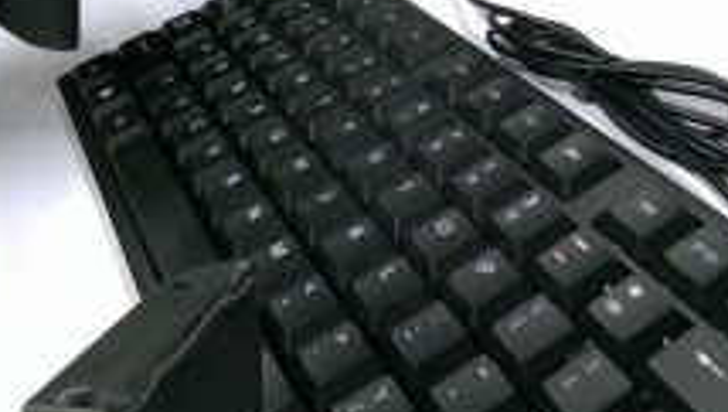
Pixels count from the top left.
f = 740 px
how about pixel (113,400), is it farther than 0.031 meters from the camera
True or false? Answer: true
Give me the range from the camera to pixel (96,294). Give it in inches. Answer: approximately 9.2 inches
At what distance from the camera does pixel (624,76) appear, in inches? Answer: approximately 9.0 inches
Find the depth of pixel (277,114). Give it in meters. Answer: approximately 0.248 meters
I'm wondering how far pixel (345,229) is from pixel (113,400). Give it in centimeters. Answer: approximately 13.3 centimeters
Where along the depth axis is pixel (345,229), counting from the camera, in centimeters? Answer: approximately 19.7 centimeters
